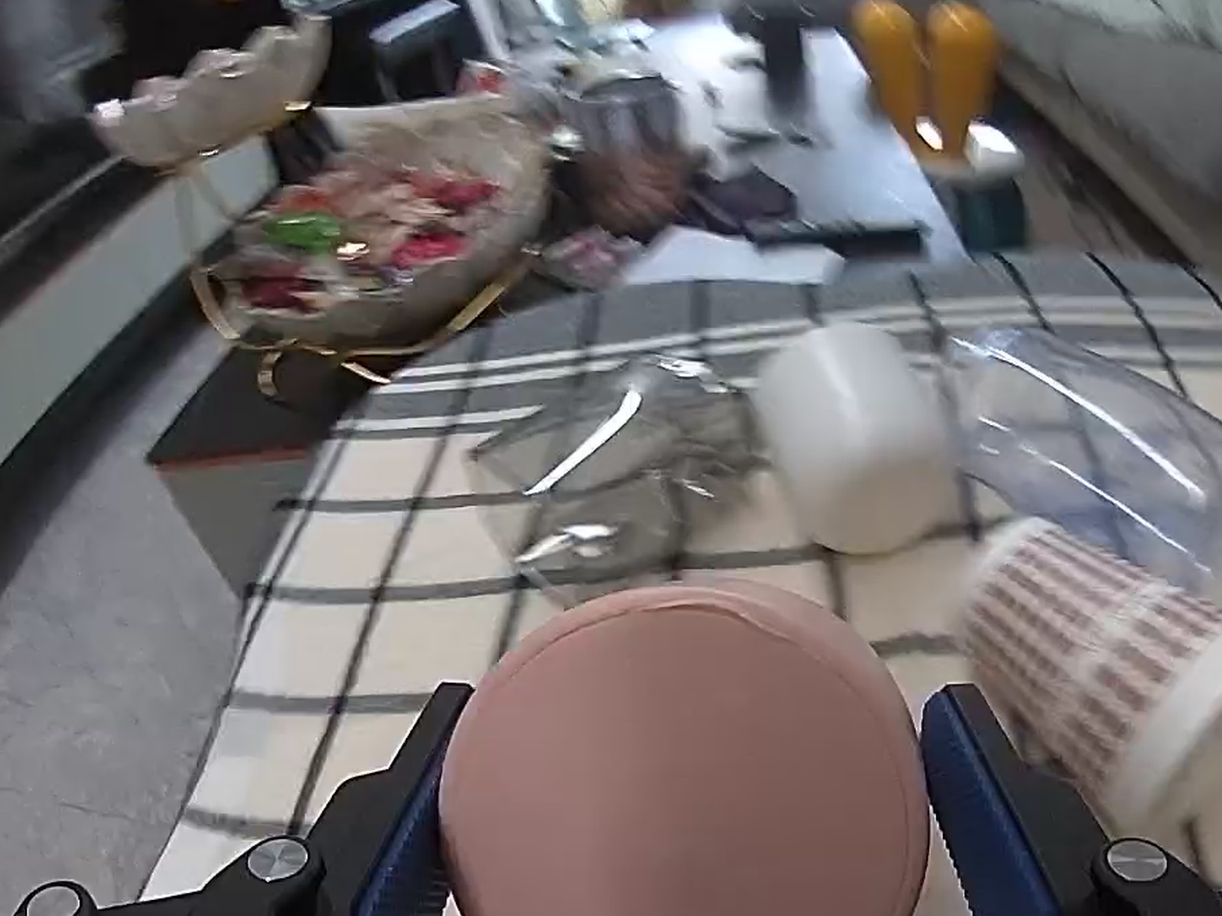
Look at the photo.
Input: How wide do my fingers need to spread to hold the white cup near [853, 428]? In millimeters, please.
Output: 63
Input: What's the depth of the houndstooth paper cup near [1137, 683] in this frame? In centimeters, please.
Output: 18.8
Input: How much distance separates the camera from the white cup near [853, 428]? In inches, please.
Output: 11.2
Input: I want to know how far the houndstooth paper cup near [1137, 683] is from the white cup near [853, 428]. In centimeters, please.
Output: 13.3
